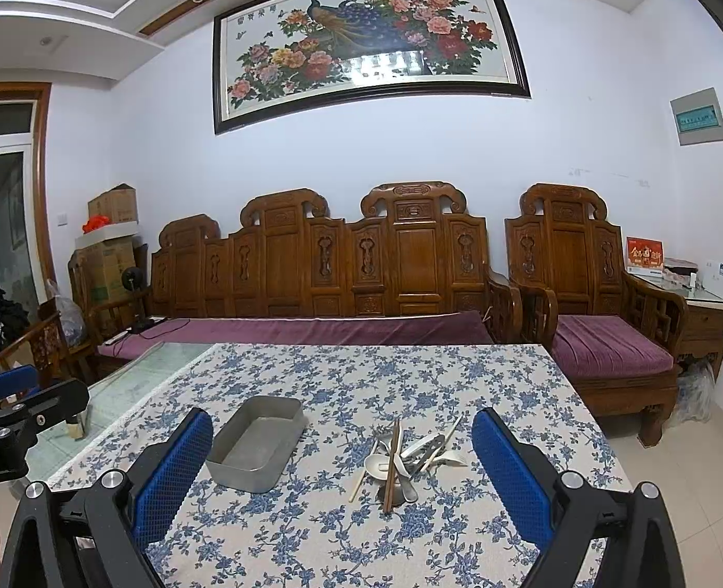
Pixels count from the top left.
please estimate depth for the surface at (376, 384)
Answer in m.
The surface at (376, 384) sits about 0.730 m away.
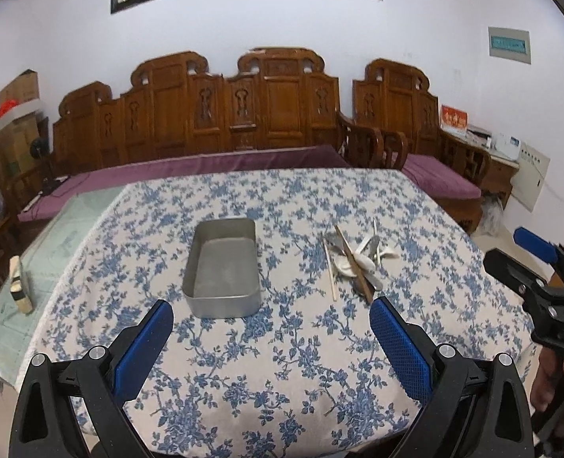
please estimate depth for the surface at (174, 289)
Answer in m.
The surface at (174, 289) sits about 0.406 m away.
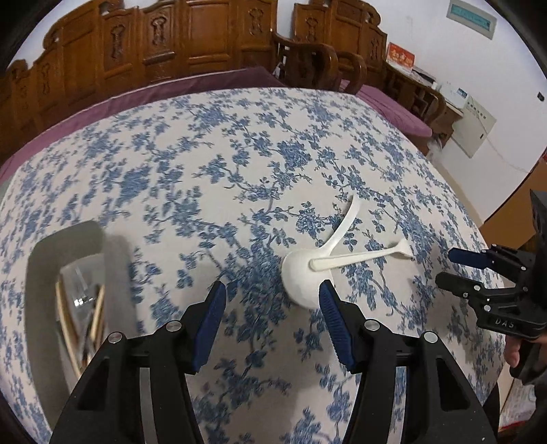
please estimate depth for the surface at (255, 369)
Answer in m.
The surface at (255, 369) sits about 0.147 m away.
